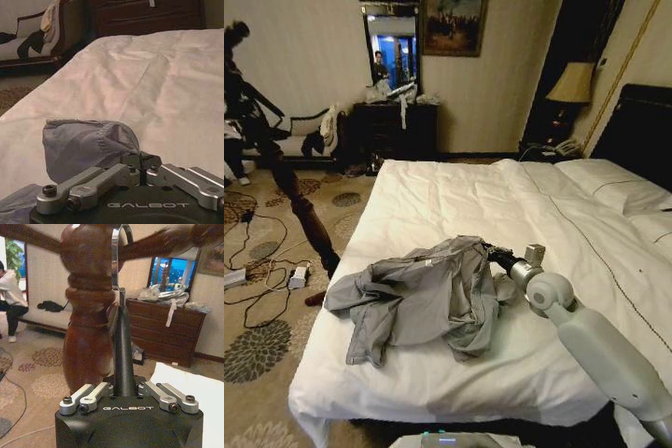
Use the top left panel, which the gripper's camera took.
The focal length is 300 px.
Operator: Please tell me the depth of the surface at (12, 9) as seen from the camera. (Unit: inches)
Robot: 154.7 in
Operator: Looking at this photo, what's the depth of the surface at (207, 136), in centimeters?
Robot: 60.9 cm
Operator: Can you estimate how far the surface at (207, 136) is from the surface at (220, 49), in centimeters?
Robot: 64.4 cm
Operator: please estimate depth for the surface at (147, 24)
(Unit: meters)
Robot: 2.985 m
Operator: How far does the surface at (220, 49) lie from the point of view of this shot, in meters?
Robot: 1.133 m
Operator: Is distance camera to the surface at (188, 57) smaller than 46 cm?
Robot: no
